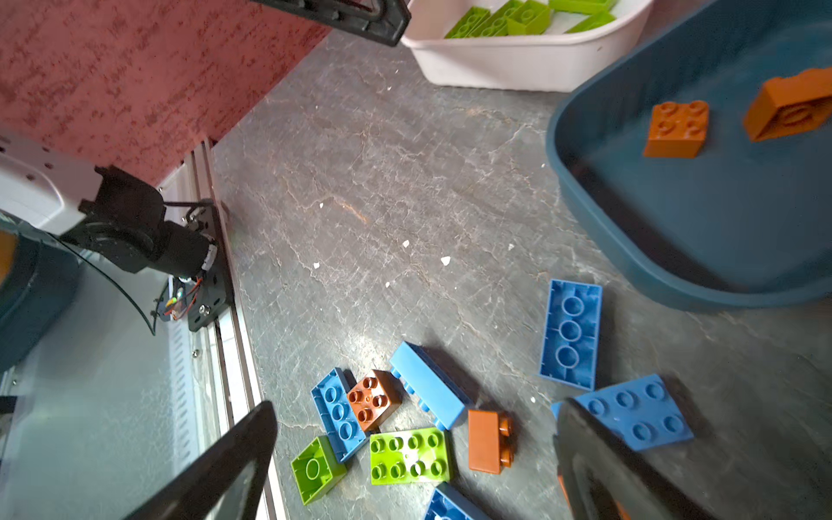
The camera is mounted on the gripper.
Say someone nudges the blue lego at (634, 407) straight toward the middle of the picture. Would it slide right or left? Left.
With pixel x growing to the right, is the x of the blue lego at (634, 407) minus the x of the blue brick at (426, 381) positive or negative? Positive.
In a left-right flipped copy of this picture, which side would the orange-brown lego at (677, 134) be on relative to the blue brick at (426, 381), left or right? Left.
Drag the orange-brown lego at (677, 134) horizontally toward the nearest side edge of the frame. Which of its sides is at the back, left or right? Left.
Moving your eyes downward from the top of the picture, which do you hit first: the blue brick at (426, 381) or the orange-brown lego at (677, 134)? The orange-brown lego.
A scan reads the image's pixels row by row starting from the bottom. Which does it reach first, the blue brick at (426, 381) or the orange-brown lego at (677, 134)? The blue brick.
